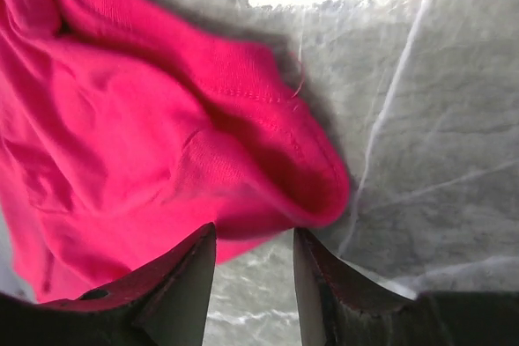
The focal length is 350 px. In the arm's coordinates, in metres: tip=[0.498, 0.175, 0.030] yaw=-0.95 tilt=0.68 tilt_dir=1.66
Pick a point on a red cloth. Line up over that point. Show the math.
Red cloth: at (138, 128)
Spot straight below the gripper: (257, 229)
Gap right in the image ≈ -0.066 m
Gap up in the image ≈ 0.033 m
Image right, in the arm's axes = (cos(yaw), sin(yaw)) = (cos(-0.95), sin(-0.95)) = (0.582, -0.813)
Image up, in the arm's axes = (-sin(yaw), cos(yaw)) = (0.813, 0.582)
Move = gap right × image right + gap up × image up = -0.066 × (0.582, -0.813) + 0.033 × (0.813, 0.582) = (-0.012, 0.073) m
New position = tip + move = (0.498, 0.175) + (-0.012, 0.073) = (0.486, 0.248) m
Distance to move = √((-0.012)² + 0.073²) = 0.074 m
Lined up already (within 0.02 m)? 0.074 ≥ 0.02, so no
